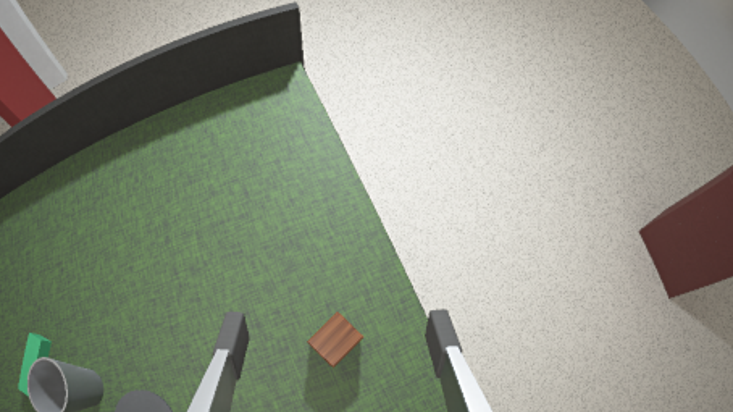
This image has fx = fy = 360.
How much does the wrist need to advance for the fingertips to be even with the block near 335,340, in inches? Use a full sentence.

The axial distance from the jaws to the block near 335,340 is 8 in.

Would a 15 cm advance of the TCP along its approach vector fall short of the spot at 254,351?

yes

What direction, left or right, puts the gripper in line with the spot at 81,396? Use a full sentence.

Relative to the gripper, the spot at 81,396 is on the left.

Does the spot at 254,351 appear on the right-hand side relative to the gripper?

no

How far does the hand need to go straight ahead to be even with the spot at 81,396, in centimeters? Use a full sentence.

Along the tool axis, the spot at 81,396 sits beyond the tool tip by 12 cm.

